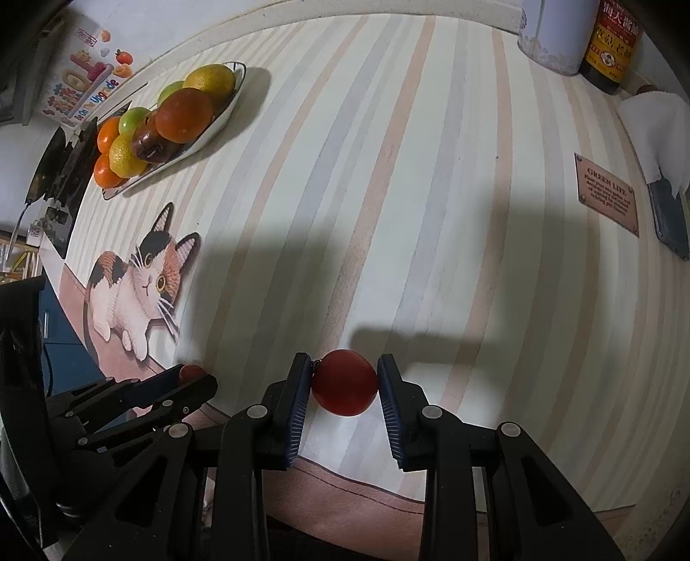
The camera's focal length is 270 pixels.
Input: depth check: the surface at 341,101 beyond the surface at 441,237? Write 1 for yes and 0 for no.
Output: 1
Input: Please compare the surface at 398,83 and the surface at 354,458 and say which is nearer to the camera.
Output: The surface at 354,458.
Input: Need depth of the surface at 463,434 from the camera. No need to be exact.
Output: Approximately 6 centimeters.
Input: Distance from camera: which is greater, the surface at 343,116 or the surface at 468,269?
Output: The surface at 343,116.
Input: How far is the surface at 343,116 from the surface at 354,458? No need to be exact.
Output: Approximately 25 centimeters.
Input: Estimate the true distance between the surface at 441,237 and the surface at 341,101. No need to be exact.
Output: Approximately 15 centimeters.
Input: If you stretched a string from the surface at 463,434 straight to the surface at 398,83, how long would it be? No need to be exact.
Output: Approximately 25 centimeters.
